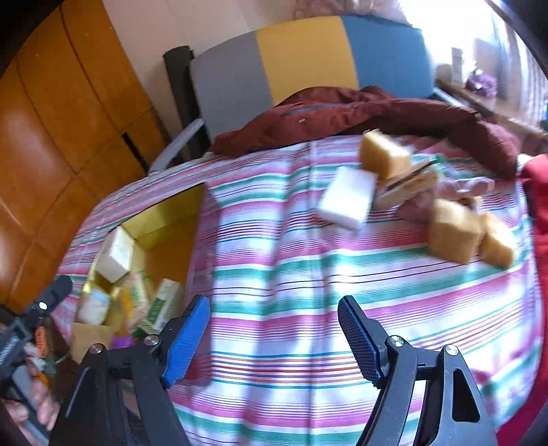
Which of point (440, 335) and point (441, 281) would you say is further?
point (441, 281)

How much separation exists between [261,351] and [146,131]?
1459 millimetres

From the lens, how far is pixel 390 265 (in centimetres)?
20.2

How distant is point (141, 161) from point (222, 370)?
133.0cm

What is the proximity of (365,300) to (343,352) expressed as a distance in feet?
0.184

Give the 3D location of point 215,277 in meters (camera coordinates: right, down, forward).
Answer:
(-0.072, 0.046, 0.255)

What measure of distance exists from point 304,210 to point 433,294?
0.193 meters

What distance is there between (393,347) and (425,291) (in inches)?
6.10

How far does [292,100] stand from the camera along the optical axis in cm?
42.9

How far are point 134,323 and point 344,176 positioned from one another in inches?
13.65

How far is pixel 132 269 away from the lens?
0.314m

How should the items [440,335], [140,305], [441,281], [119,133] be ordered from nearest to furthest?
1. [440,335]
2. [441,281]
3. [140,305]
4. [119,133]

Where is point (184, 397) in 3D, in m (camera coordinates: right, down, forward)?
(-0.095, 0.168, 0.165)

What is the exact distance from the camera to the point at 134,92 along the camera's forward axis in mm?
891

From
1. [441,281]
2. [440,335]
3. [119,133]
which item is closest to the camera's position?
[440,335]

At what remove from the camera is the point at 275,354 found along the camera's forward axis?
0.179 meters

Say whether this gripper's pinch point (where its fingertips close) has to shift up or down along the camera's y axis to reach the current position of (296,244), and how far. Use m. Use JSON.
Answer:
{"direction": "up", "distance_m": 0.032}

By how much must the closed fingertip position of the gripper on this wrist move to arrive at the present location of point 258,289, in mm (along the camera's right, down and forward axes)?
(-18, 19, 105)

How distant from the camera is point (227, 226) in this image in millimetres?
304

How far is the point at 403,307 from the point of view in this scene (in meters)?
0.170

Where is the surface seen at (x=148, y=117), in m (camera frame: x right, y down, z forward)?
(-0.843, -0.834, 1.059)

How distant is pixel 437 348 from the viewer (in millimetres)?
132

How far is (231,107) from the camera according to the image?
0.835 m

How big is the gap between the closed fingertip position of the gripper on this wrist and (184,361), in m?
0.069

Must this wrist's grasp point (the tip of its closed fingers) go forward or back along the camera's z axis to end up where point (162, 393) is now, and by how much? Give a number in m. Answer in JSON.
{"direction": "back", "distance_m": 0.084}

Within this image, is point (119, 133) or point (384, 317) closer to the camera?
point (384, 317)

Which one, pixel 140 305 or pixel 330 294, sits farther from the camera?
pixel 140 305
